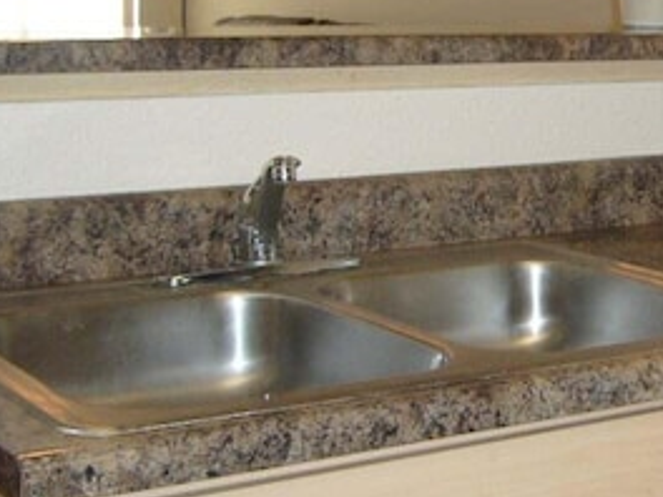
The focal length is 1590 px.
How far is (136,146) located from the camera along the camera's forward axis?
5.87 ft

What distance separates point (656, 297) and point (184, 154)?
56cm

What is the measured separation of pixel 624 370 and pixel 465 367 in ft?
0.47

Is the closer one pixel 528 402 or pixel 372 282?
pixel 528 402

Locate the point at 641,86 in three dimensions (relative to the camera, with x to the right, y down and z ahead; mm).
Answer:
(426, -223, 2152)

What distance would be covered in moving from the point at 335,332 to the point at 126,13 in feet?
22.1

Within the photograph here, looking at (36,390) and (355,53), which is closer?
(36,390)

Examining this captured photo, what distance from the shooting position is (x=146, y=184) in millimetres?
1804

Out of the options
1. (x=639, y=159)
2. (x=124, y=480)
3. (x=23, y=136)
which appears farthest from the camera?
(x=639, y=159)

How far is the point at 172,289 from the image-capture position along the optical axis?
1.76 metres

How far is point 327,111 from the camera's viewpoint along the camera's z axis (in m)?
1.91

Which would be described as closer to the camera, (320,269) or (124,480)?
(124,480)

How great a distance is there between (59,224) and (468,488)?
61cm

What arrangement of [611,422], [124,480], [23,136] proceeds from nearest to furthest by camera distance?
[124,480] < [611,422] < [23,136]

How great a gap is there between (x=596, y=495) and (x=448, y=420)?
0.65ft

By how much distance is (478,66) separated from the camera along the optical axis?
2.00 m

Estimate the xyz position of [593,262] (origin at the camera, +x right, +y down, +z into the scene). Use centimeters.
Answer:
(32, 2, 191)

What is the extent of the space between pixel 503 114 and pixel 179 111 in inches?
17.9

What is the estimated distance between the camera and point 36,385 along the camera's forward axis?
1.35m

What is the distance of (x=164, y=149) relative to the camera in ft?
5.93

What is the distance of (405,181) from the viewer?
1.96 meters

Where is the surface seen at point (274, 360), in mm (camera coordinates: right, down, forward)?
(-60, 121, 1760)

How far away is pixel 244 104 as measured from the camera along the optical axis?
6.08ft
